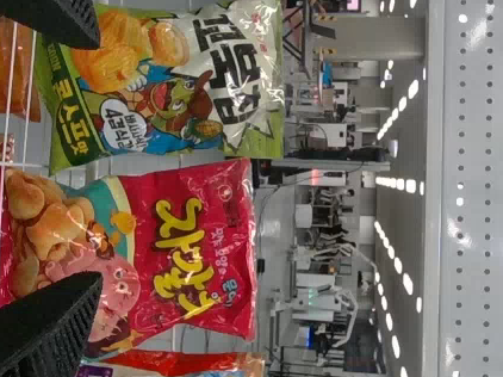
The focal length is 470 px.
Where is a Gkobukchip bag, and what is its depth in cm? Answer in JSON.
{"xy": [180, 82], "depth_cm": 41.2}
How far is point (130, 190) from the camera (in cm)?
42.7
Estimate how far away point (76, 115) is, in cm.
39.6
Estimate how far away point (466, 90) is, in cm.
44.0
